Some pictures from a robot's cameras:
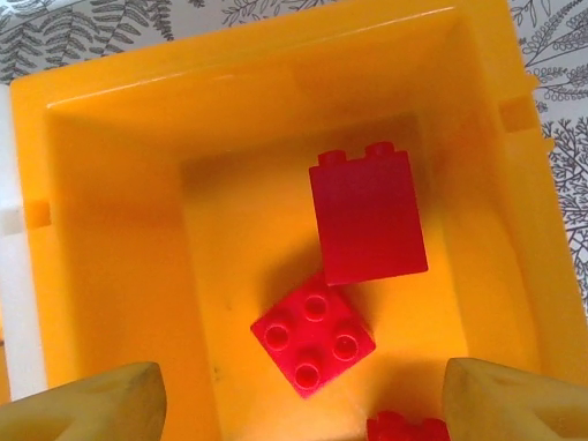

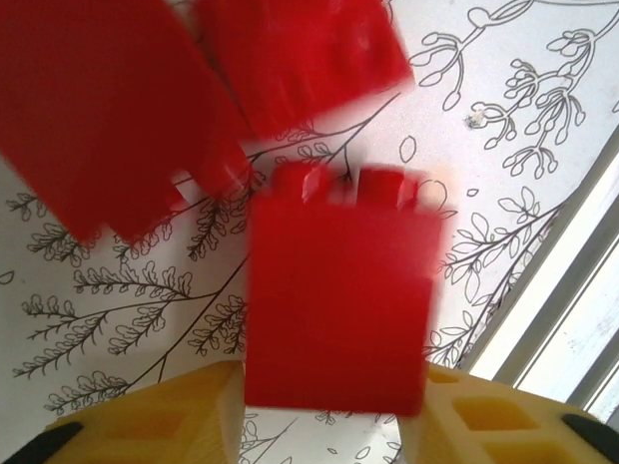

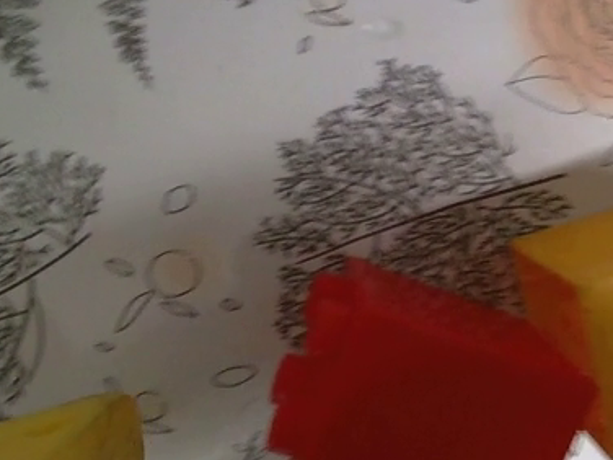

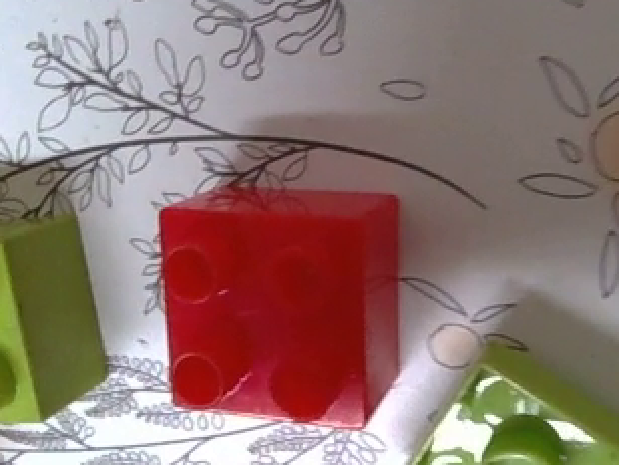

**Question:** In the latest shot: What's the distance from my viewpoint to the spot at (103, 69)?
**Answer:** 0.138 m

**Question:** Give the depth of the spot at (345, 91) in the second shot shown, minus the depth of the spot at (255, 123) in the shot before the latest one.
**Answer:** -0.042 m

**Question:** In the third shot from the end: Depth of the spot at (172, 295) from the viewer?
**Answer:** 0.095 m

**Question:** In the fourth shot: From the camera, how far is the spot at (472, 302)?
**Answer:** 0.123 m

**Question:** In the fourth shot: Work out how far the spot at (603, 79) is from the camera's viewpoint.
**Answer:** 0.108 m

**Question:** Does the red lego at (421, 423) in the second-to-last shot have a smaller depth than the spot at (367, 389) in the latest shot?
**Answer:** yes

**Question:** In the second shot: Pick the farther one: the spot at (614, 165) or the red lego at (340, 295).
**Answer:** the spot at (614, 165)

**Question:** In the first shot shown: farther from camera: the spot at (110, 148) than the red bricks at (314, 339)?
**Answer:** no

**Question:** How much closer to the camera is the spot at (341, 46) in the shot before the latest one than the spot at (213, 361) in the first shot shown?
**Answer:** 0.064 m

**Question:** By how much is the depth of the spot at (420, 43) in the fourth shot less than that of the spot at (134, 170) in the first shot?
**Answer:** 0.023 m

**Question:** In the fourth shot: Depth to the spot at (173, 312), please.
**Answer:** 0.119 m

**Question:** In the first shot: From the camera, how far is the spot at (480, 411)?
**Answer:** 0.077 m

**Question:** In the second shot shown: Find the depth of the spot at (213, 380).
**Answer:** 0.079 m

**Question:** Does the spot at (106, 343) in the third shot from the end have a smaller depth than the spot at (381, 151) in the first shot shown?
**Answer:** yes

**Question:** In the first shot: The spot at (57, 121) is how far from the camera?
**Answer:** 0.110 m

